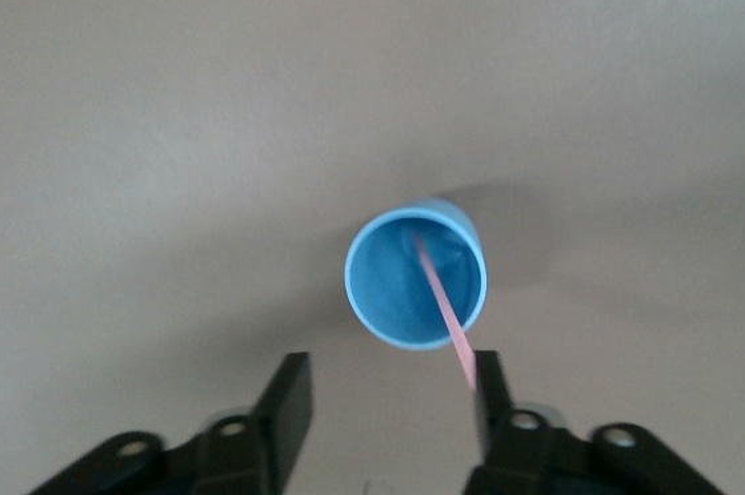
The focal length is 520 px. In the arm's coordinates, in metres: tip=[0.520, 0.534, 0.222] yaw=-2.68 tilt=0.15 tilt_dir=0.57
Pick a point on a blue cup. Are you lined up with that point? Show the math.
Blue cup: at (371, 282)
Spot straight below the gripper: (453, 230)
Gap right in the picture: about -0.046 m
Gap up in the picture: about -0.022 m
Picture right, in the arm's axes = (cos(yaw), sin(yaw)) = (cos(-2.68), sin(-2.68)) = (-0.895, -0.445)
Picture up, in the arm's axes = (-sin(yaw), cos(yaw)) = (0.445, -0.895)
Move = gap right * picture right + gap up * picture up = -0.046 * (-0.895, -0.445) + (-0.022) * (0.445, -0.895) = (0.031, 0.040) m
Goal = tip + move = (0.520, 0.534) + (0.031, 0.040) = (0.551, 0.574) m
Length of the move = sqrt(0.031^2 + 0.040^2) = 0.051 m
Lined up (within 0.02 m)? 0.051 >= 0.02, so no
